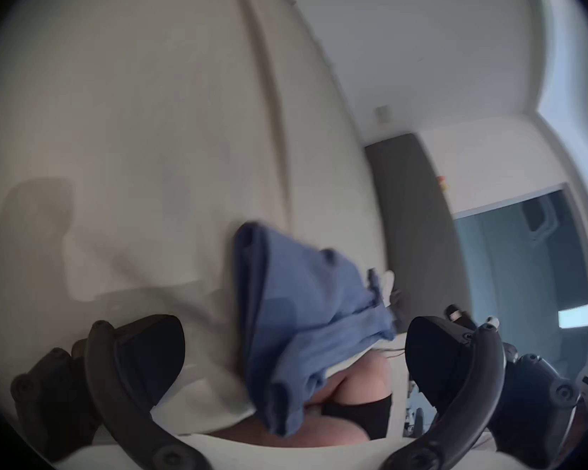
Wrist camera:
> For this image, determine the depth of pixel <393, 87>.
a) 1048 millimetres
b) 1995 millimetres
a
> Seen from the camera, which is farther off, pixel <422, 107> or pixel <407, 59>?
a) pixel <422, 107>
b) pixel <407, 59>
a
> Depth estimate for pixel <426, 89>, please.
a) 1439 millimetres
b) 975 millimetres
b
